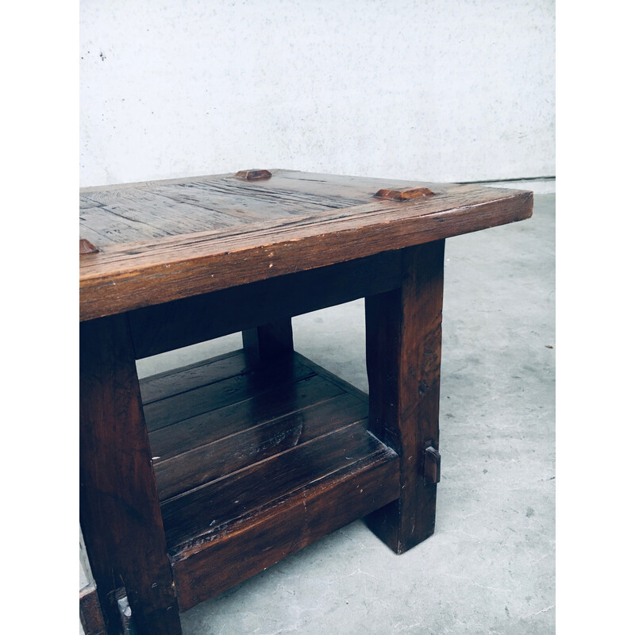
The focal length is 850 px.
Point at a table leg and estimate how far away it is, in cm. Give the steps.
Location: (409, 390)
Endpoints: (402, 552), (411, 248)
Size in pixels = √((411 - 402)² + (552 - 248)²) = 304 px
Real size ≈ 38.9 cm
Depth = focal length · real size / size in pixels = 850 · 38.9 / 304 = 108.8 cm
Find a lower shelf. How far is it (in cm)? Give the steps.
Location: (258, 465)
Endpoints: (163, 515), (367, 408)
Size in pixels = √((367 - 163)² + (515 - 408)²) = 230 px
Real size ≈ 29.7 cm
Depth = focal length · real size / size in pixels = 850 · 29.7 / 230 = 109.8 cm
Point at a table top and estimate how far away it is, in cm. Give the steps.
Location: (260, 230)
Endpoints: (82, 252), (530, 195)
Size in pixels = √((530 - 82)² + (252 - 195)²) = 452 px
Real size ≈ 49.4 cm
Depth = focal length · real size / size in pixels = 850 · 49.4 / 452 = 92.9 cm
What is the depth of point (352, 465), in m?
1.08
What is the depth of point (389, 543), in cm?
114.8
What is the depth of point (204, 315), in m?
0.91
